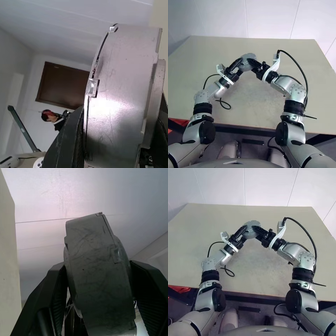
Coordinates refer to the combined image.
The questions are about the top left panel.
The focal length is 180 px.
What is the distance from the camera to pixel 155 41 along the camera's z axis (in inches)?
3.00

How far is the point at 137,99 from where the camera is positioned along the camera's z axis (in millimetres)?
68

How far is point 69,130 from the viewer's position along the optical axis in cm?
7.3

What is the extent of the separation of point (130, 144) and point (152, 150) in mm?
17

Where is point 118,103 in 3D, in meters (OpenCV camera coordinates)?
(0.014, 0.008, 0.070)

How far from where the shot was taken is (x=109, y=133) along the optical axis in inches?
2.82

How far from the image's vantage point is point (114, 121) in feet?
0.23

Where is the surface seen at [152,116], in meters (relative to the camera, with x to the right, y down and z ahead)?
(0.028, 0.013, 0.071)

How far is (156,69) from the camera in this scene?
71mm

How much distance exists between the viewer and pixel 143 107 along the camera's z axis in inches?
2.61

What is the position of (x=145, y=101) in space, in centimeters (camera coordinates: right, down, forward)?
(2.3, 0.7, 6.7)

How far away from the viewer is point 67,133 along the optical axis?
0.07m

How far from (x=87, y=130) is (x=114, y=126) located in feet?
0.04

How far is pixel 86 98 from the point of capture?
0.247ft

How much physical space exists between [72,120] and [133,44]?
1.70 inches

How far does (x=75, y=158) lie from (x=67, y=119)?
2.1cm
